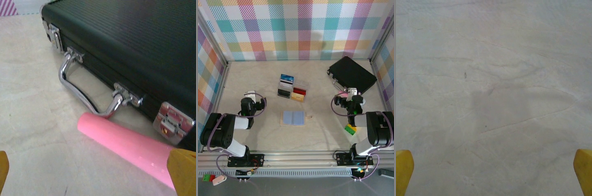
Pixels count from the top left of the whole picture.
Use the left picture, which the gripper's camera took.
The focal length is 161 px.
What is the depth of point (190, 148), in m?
0.13
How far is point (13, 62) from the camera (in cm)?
27.0
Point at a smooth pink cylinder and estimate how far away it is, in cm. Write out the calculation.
Position in the image: (119, 141)
Opposite edges: (124, 158), (139, 134)
Apparent size = √((139 − 124)² + (158 − 134)²) = 28 px
True size ≈ 2.5 cm
Depth = focal length × true size ÷ apparent size = 161 × 2.5 ÷ 28 = 14.4 cm
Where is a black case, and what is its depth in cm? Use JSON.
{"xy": [140, 41], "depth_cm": 16.1}
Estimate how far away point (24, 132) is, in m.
0.18
